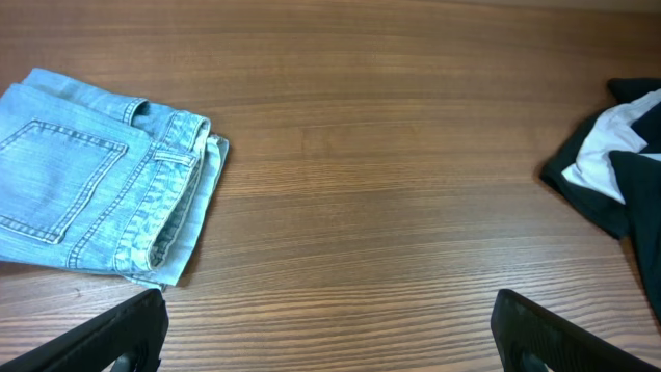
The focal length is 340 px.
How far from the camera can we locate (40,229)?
33.7 cm

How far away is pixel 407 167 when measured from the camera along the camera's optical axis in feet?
1.580

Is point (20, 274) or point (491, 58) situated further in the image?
point (491, 58)

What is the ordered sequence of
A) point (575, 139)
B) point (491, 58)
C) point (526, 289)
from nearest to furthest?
point (526, 289), point (575, 139), point (491, 58)

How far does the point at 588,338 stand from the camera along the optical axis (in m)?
0.066

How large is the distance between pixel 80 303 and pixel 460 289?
0.434 m

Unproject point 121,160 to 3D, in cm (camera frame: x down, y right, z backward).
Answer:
(-2.9, -24.1, -38.7)

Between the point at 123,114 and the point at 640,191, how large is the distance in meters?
0.726

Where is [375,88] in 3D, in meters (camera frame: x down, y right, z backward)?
(-0.153, 0.071, -0.530)

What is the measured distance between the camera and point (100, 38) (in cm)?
48.9

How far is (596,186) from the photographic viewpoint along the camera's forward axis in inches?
19.73

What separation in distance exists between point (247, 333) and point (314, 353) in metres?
0.076

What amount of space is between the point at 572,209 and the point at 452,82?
0.880 feet

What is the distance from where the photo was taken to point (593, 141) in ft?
1.762

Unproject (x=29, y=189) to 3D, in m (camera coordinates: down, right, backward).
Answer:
(0.004, -0.316, -0.353)

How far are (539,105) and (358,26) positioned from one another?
1.117 ft

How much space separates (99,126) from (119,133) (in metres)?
0.025

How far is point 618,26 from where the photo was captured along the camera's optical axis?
69.6 centimetres

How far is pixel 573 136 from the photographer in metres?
0.549

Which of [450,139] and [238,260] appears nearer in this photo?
[238,260]

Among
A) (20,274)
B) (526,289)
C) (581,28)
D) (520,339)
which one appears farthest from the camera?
(581,28)

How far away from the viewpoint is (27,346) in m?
0.333

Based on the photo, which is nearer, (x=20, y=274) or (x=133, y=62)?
(x=20, y=274)
